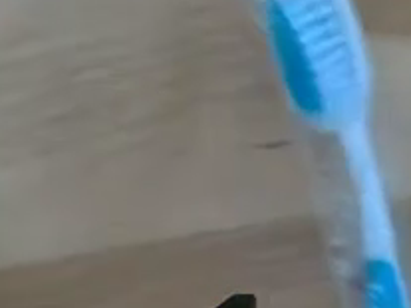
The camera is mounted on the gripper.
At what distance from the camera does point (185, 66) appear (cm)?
13.8 cm.

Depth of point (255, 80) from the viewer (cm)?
13.7 cm.

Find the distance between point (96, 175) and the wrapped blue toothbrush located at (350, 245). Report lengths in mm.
59 mm.

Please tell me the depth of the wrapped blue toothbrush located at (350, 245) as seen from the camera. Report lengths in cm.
14.4 cm.

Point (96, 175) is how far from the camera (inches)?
5.8 in.

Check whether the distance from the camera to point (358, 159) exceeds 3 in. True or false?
True.

